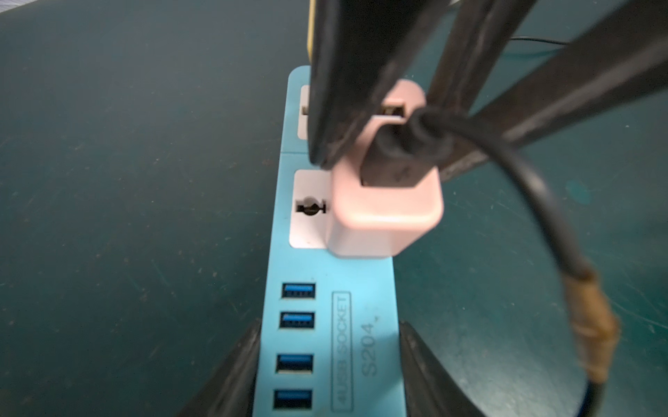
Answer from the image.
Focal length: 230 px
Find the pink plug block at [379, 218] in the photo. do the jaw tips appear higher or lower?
The jaw tips are lower in the photo.
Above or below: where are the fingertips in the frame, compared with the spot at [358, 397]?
The fingertips appear above the spot at [358, 397] in the frame.
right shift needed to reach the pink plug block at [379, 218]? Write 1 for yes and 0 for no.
1
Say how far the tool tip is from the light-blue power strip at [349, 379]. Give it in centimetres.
The fingertips are 1.8 centimetres from the light-blue power strip at [349, 379].
